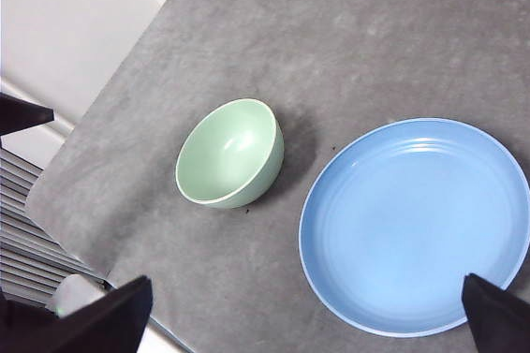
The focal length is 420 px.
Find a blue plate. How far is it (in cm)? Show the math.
Pixel: (423, 204)
Edge pixels: (323, 303), (506, 149)
Span in the image = √((506 − 323)² + (303 − 149)²) = 239 px
Actual span ≈ 19.5 cm
Distance from the camera = focal length × actual span / span in the image = 420 × 19.5 / 239 = 34.3 cm
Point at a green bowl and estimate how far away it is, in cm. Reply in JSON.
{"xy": [229, 160], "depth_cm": 53.6}
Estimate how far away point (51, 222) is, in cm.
66.3
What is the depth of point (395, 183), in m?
0.399
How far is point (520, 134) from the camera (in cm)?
37.3
